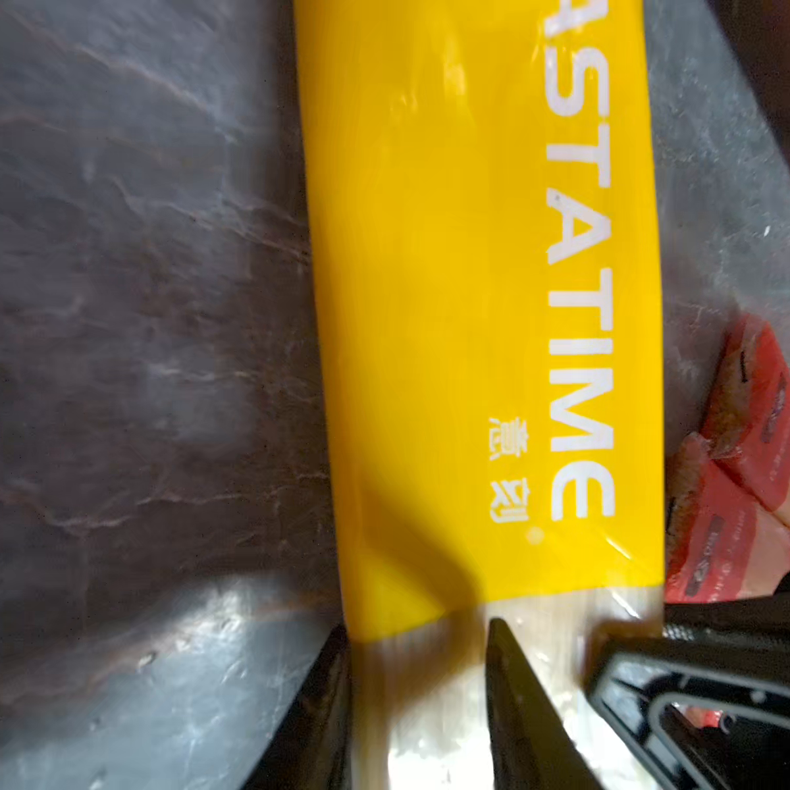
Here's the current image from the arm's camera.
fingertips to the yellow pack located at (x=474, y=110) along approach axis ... 48 millimetres
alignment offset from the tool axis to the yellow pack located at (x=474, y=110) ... right by 13 millimetres, up by 95 millimetres
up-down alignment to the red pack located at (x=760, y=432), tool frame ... down by 46 millimetres
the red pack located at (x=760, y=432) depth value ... 255 millimetres
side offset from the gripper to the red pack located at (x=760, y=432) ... right by 198 millimetres
